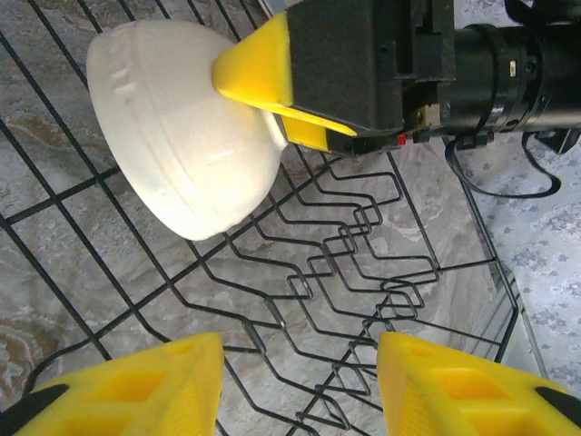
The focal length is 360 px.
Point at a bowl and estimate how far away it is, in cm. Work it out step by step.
Location: (177, 137)
Edge pixels: (129, 22), (241, 221)
Apparent size = √((241 - 129)² + (221 - 22)²) = 228 px
True size ≈ 9.7 cm
Distance = focal length · true size / apparent size = 360 · 9.7 / 228 = 15.3 cm
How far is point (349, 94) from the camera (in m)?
0.13
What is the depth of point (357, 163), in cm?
39.3
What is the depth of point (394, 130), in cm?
14.2
